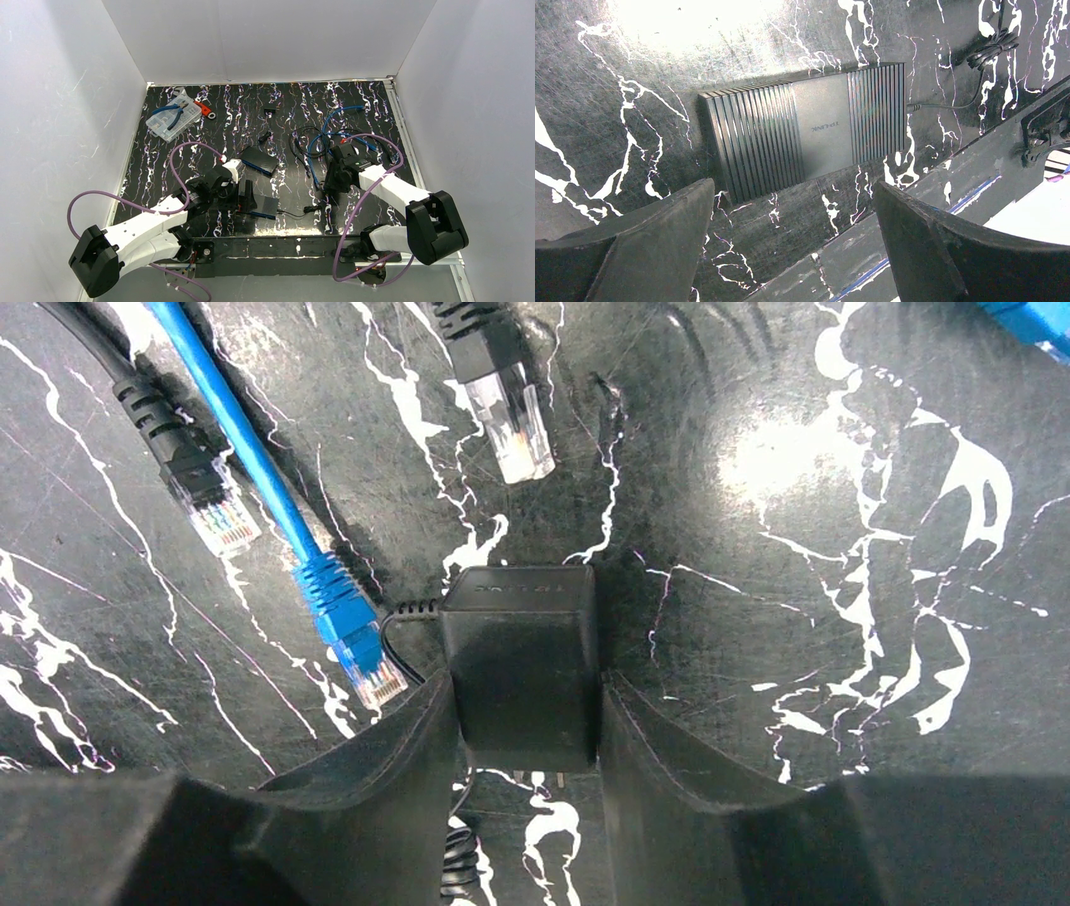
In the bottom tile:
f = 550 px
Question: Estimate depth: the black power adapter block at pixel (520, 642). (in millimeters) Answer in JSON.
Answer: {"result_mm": 122}

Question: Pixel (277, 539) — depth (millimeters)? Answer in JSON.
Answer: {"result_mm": 152}

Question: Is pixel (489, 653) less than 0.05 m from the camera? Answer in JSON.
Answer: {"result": false}

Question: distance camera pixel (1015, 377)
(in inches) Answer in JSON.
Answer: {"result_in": 4.2}

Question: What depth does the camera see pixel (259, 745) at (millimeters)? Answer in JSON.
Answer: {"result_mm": 195}

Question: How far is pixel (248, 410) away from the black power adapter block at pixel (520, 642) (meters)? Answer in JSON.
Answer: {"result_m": 0.090}

